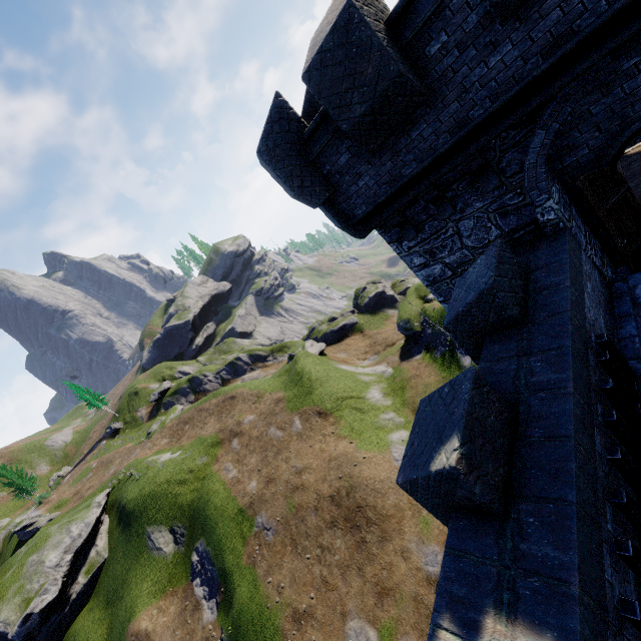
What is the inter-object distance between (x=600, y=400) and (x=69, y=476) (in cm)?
6750

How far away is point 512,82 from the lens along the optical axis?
16.0ft

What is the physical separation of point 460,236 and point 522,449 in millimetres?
5075

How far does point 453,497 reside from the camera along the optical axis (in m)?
3.71

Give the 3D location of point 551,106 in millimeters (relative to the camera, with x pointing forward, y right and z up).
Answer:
(5199, 3745, 3469)

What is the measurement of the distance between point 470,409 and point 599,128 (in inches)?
242

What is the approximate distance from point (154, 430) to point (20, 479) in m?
26.3

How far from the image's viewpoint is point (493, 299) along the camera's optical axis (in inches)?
203

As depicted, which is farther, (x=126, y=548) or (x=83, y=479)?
(x=83, y=479)

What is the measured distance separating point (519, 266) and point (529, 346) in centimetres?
174

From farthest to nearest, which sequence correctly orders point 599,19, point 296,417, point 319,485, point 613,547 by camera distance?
1. point 296,417
2. point 319,485
3. point 599,19
4. point 613,547

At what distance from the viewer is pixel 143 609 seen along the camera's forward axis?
25547 millimetres

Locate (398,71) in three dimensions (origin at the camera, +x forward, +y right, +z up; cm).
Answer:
(500, 121, 388)

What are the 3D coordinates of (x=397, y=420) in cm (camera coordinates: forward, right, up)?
(2594, 620, -806)

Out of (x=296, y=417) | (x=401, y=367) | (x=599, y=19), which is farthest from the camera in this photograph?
(x=401, y=367)

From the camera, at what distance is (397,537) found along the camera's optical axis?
1752 centimetres

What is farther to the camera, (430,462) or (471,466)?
(430,462)

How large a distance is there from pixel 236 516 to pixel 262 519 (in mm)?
2827

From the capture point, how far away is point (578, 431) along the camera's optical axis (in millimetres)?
3666

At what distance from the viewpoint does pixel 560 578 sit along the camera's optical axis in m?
2.83

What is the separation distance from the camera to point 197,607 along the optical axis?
23609 millimetres

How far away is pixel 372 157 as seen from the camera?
660cm
